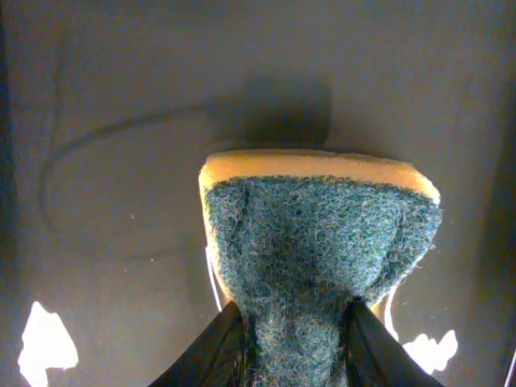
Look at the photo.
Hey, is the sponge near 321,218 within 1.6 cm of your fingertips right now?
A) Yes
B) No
B
